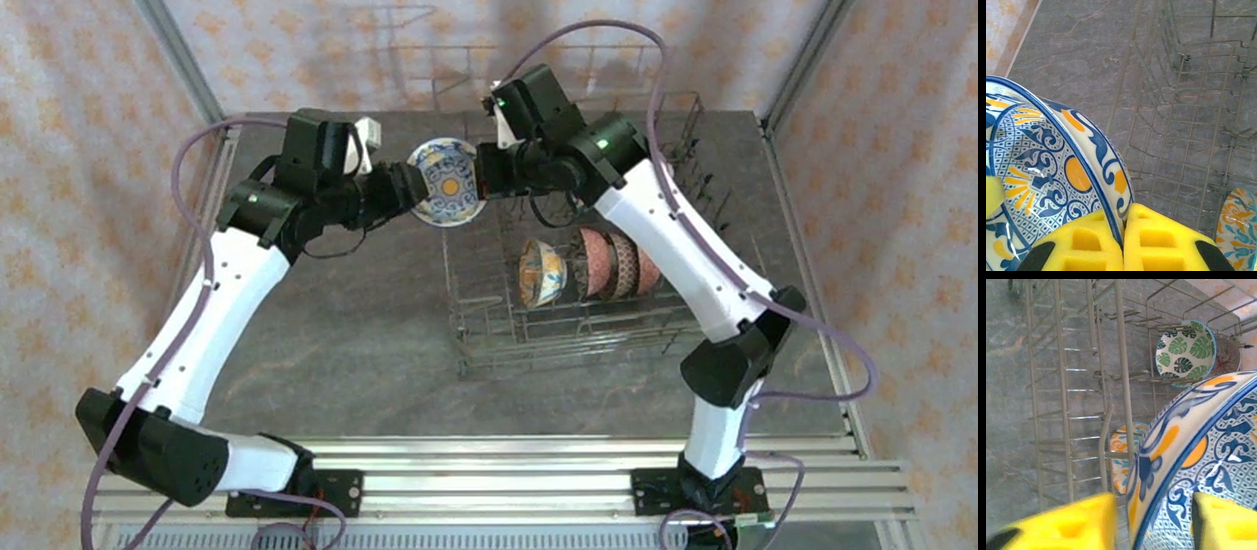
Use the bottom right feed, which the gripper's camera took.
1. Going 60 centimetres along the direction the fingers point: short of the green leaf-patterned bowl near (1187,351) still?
No.
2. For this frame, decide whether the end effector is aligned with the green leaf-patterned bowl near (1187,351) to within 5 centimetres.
No.
